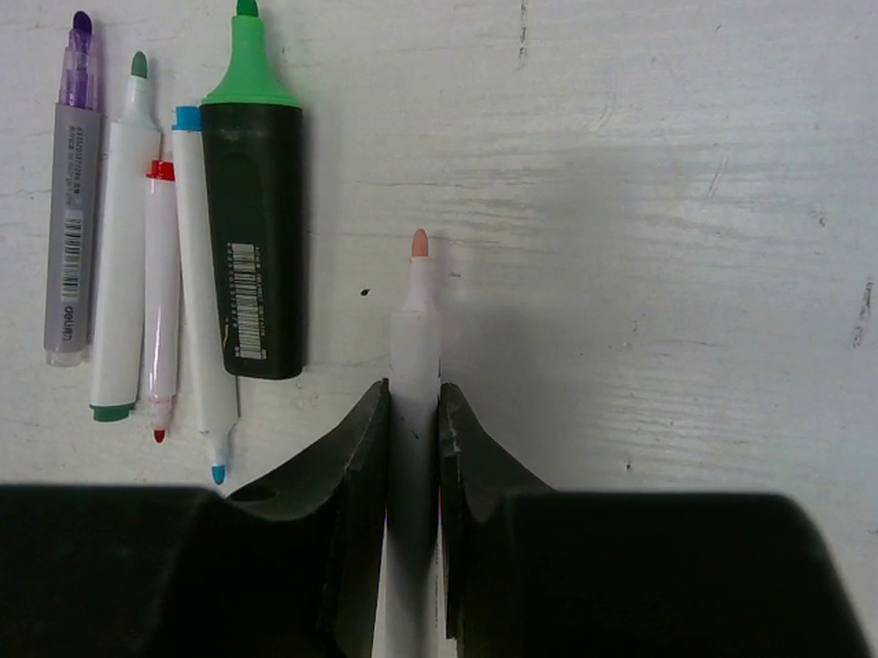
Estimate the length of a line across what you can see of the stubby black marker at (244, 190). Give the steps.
True span ≈ 2.5 cm
Opposite edges: (207, 193), (303, 187)
Span in pixels = √((303 - 207)² + (193 - 187)²) = 96 px
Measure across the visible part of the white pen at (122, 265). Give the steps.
True span ≈ 11.1 cm
Opposite edges: (109, 420), (142, 52)
Span in pixels = √((142 - 109)² + (420 - 52)²) = 369 px
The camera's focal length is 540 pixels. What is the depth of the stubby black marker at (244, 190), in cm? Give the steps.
Depth = focal length · true span / span in pixels = 540 · 2.5 / 96 = 14.1 cm
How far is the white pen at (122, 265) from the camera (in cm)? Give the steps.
Depth = focal length · true span / span in pixels = 540 · 11.1 / 369 = 16.2 cm
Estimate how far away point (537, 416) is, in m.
0.147
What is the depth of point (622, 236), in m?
0.132
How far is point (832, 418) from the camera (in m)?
0.129
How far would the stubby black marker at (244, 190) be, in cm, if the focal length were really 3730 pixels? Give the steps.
Depth = focal length · true span / span in pixels = 3730 · 2.5 / 96 = 97.1 cm
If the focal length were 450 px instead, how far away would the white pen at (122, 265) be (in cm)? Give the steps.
Depth = focal length · true span / span in pixels = 450 · 11.1 / 369 = 13.5 cm
